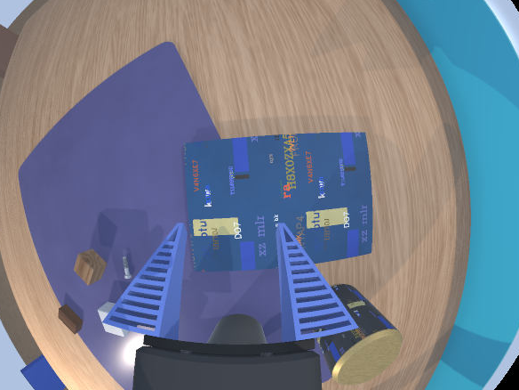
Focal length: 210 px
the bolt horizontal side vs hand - left
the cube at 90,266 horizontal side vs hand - left
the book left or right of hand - right
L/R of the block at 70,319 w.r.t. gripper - left
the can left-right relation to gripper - right
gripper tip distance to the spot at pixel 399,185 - 23cm
